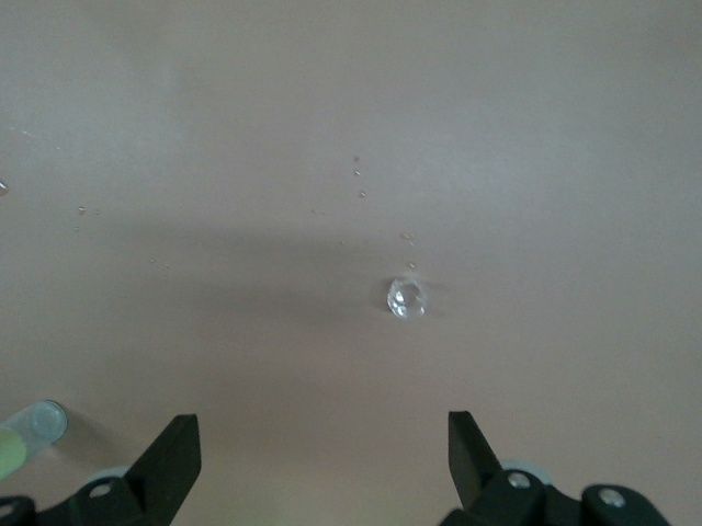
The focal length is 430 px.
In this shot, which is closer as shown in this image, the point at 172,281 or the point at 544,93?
the point at 544,93

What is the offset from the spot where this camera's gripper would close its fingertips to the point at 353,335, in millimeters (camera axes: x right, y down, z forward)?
(11, 47, 476)

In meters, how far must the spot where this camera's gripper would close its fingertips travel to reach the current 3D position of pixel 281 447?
0.576

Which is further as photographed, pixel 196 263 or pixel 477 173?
pixel 196 263

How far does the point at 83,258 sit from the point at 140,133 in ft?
0.712

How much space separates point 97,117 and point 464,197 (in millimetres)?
550

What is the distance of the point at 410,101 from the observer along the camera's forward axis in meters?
0.580

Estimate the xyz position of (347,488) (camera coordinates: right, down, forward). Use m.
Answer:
(-0.011, 0.361, 0.681)

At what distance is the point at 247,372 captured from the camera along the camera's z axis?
0.664m

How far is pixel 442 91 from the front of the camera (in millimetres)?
574

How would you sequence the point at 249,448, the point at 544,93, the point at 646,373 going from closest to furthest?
the point at 544,93 < the point at 646,373 < the point at 249,448

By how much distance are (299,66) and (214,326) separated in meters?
0.403

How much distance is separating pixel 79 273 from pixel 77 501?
26.64 inches

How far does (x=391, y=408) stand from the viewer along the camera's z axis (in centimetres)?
65.2

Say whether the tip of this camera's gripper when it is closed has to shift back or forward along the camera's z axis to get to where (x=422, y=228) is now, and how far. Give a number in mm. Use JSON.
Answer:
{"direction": "forward", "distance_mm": 442}

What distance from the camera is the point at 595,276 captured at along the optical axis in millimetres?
595

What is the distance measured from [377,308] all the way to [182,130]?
38.6 cm

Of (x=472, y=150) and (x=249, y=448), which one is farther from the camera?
(x=249, y=448)

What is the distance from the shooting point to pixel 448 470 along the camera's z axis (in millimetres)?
660

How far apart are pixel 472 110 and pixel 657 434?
1.794ft

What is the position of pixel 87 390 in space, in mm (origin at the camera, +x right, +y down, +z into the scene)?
(-440, 208, 694)

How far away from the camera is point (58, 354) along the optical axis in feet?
2.261

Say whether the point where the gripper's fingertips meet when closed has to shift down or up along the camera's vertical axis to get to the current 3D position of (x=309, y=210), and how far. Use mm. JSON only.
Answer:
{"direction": "up", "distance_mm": 138}

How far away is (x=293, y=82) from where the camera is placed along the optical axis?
1.935 feet

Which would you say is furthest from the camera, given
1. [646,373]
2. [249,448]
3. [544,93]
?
[249,448]

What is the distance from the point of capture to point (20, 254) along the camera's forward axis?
0.668 meters

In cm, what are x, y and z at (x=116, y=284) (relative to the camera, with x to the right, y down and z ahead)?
(-37.1, 3.1, 66.1)
